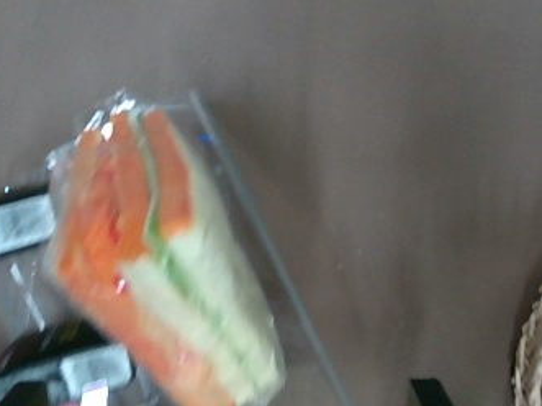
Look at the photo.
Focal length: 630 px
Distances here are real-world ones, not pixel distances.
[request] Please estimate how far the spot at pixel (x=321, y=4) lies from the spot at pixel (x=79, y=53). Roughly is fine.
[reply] ~172mm
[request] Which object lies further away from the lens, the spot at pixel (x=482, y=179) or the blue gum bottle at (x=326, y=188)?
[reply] I can't find the blue gum bottle in this picture.
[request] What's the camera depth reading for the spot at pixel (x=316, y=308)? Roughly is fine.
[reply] It's about 463mm away.
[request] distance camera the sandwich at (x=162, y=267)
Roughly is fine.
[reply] 201mm or so.
